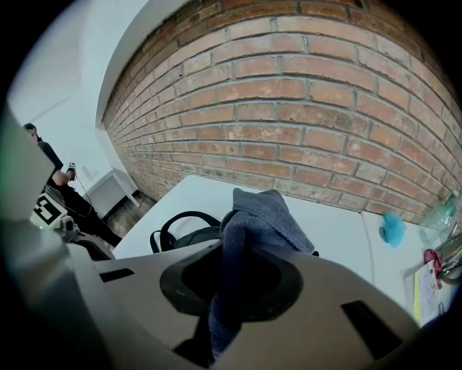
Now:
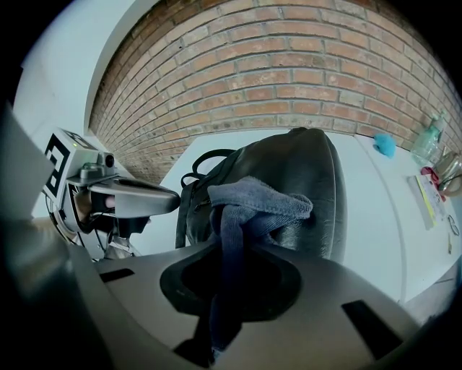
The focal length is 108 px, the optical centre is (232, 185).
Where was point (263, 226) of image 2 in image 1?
moved
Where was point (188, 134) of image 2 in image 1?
[181, 168]
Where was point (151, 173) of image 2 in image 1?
[147, 185]
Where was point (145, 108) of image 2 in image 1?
[146, 129]
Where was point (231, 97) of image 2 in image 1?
[225, 148]
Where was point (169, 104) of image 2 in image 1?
[166, 134]
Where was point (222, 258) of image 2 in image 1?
on the gripper
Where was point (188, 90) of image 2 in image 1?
[184, 127]
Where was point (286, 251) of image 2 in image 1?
on the gripper
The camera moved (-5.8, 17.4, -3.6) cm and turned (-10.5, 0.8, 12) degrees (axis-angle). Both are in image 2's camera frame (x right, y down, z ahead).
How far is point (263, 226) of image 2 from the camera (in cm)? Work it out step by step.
In image 1: it moved, so can't triangulate
Depth by eye ≈ 9.9 cm
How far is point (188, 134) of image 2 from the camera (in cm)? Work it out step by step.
In image 1: (181, 168)
Lens distortion: too large to triangulate
Depth by eye ≈ 59.9 cm
